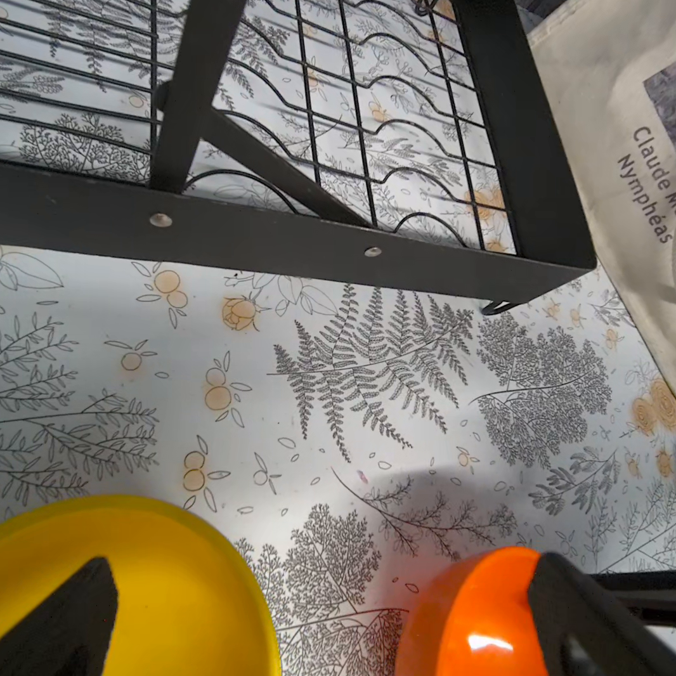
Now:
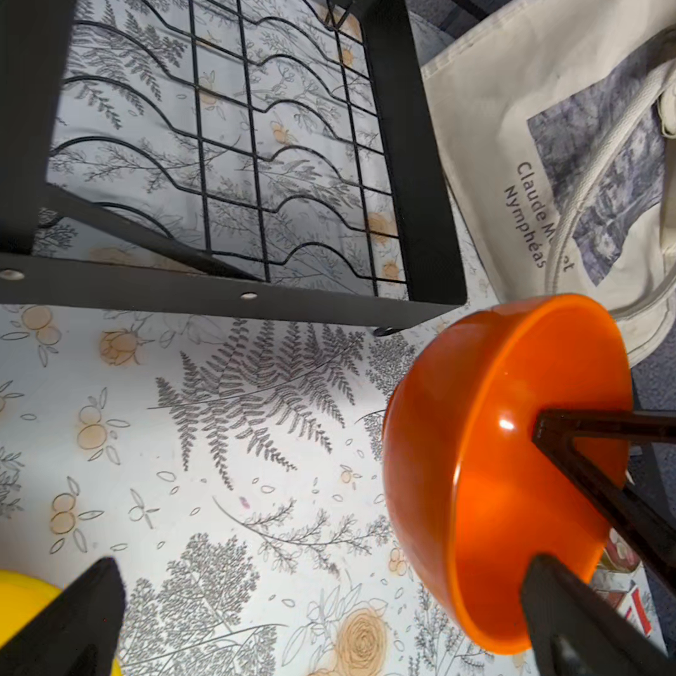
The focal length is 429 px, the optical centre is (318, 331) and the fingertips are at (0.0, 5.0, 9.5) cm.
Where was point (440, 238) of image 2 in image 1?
[559, 196]
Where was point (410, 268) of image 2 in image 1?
[521, 239]
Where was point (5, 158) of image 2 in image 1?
[180, 77]
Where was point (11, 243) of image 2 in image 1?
[165, 184]
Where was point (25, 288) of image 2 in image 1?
[170, 235]
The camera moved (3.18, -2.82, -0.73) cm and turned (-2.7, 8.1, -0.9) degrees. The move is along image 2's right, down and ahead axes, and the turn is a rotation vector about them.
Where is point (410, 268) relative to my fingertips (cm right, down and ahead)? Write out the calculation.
In image 1: (521, 239)
Lens distortion: small
Corrected for the turn = (521, 239) rotated by (2.7, -8.1, 0.9) degrees = (454, 226)
Disparity in x = 454 - 410 = 44 px
Pixels from centre = 454 - 318 = 136 px
Depth = (focal length · move right - pixels from centre · move ahead) / disparity = (429 · 3.18 - 136 · (-0.73)) / 44 = (1364.22 - (-99.28)) / 44 = 1463.5 / 44 = 33.3 cm
Right of the camera ≈ 7.1 cm
Down from the camera ≈ -4.6 cm
Offset = (right, down, depth) - fingertips = (7.1, -4.6, 33.3) - (0.0, 5.0, 9.5) = (7.1, -9.6, 23.8) cm
Between the fingers? no
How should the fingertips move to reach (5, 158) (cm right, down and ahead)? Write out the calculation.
In image 1: (180, 77)
Lens distortion: small
Corrected for the turn = (180, 77) rotated by (2.7, -8.1, 0.9) degrees = (108, 30)
Disparity in y = 30 - 158 = -128 px
Pixels from centre = 30 - 331 = -301 px
Depth = (focal length · move down - pixels from centre · move ahead) / disparity = (429 · (-2.82) - (-301) · (-0.73)) / (-128) = (-1209.78 - 219.73) / (-128) = -1429.51 / (-128) = 11.2 cm
Right of the camera ≈ -8.2 cm
Down from the camera ≈ -4.3 cm
Offset = (right, down, depth) - fingertips = (-8.2, -4.3, 11.2) - (0.0, 5.0, 9.5) = (-8.2, -9.3, 1.7) cm
Between the fingers? no
